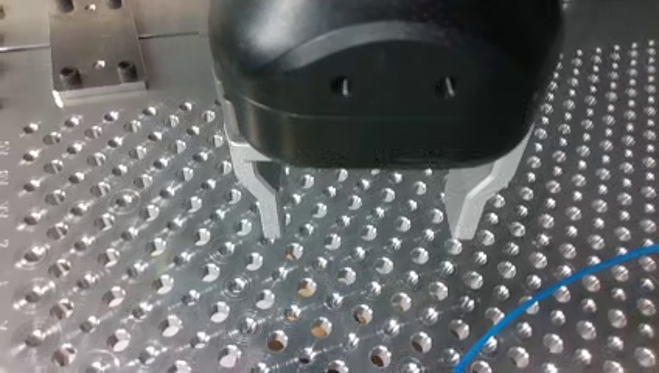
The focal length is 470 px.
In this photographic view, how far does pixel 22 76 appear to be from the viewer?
272 millimetres

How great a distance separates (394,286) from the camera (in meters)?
0.224

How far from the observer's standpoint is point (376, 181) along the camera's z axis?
26.2 cm

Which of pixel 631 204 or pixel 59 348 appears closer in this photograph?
pixel 59 348

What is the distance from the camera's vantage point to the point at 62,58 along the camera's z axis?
27.7cm

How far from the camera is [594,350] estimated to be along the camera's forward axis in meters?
0.219

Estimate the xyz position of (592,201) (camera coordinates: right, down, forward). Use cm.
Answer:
(15.0, 0.0, 27.6)

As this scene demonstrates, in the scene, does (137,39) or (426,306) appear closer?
(426,306)

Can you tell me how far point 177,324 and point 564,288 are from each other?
0.185 meters

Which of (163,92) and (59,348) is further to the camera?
(163,92)

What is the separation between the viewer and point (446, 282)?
23.0cm

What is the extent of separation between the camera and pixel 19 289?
0.199m

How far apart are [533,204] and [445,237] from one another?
62 millimetres

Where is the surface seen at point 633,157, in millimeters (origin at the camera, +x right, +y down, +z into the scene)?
(192, -28, 305)

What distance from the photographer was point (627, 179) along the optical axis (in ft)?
0.958

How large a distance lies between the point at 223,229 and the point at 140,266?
4.0 centimetres

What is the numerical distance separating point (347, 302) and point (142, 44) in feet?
0.702

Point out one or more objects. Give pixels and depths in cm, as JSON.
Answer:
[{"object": "bolted metal plate", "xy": [95, 53], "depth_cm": 28.5}]
